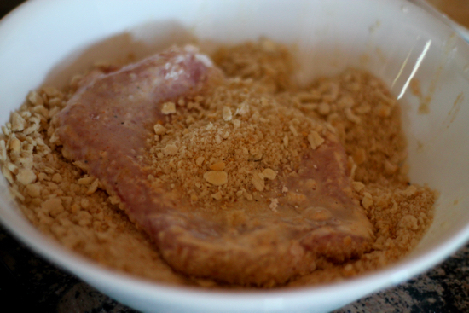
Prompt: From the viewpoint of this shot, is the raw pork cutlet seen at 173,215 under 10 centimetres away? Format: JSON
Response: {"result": false}

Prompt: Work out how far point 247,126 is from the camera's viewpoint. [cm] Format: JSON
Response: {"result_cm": 20.2}

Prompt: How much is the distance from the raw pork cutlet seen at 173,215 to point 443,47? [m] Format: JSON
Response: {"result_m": 0.135}

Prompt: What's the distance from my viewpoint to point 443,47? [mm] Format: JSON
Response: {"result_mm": 217}

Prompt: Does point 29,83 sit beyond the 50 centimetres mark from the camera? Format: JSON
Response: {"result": false}

